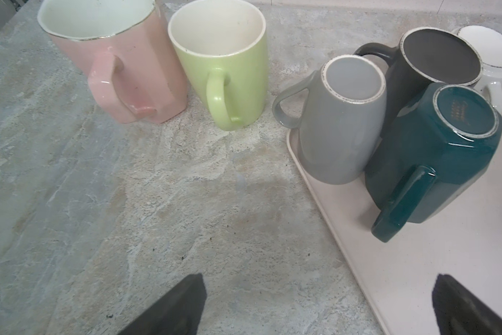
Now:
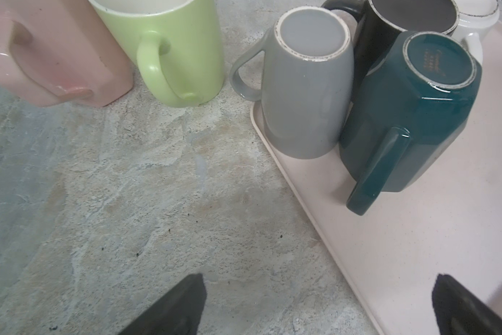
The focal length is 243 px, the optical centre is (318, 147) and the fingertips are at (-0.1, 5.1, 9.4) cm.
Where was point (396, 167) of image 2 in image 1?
[422, 201]
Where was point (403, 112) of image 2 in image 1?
[430, 153]
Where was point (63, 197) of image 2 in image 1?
[123, 200]
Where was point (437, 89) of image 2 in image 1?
[462, 137]
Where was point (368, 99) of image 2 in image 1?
[398, 138]
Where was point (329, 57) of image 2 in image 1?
[367, 101]
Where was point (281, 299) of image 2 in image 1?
[307, 314]
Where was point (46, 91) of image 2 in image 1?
[129, 111]
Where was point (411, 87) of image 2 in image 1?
[439, 133]
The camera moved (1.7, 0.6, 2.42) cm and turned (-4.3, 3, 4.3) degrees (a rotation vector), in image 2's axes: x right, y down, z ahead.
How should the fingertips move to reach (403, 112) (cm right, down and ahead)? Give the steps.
Match in image 1: (430, 153)
Lens distortion: small, but non-square pixels can throw off triangulation
Depth by eye: about 15.2 cm
Right of the camera = (x - centre x) * depth / focal length = (403 - 318) * 15.2 / 243 = 5.3 cm
Down from the camera = (y - centre y) * depth / focal length = (112 - 147) * 15.2 / 243 = -2.2 cm
Offset = (right, down, depth) - fingertips = (5.3, -2.2, 15.2) - (-0.1, 5.1, 9.4) = (5.4, -7.3, 5.8) cm
Would the fingertips close on that exact spot? no
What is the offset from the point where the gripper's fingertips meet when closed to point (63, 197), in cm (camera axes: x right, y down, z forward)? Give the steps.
Match in image 1: (123, 200)
Lens distortion: small
With the camera's turn undone = (123, 200) rotated by (4.3, -3, -4.3) degrees = (109, 198)
Disparity in x = 109 - 63 = 46 px
Pixels from centre = 109 - 318 = -209 px
Depth = (focal length * move right - pixels from centre * move ahead) / disparity = (243 * 1.7 - (-209) * 2.42) / 46 = (413.1 - (-505.78)) / 46 = 918.88 / 46 = 20.0 cm
Right of the camera: about -21.1 cm
Down from the camera: about 3.7 cm
Offset = (right, down, depth) - fingertips = (-21.1, 3.7, 20.0) - (-0.1, 5.1, 9.4) = (-21.0, -1.4, 10.6) cm
Would the fingertips close on that exact spot? no
